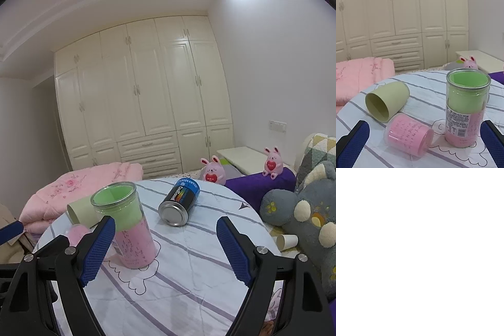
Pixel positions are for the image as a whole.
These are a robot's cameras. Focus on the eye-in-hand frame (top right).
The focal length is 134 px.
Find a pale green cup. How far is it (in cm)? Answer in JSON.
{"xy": [387, 102], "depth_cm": 27.6}
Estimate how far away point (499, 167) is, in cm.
6.6
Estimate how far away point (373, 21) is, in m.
1.70
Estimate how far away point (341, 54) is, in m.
1.79
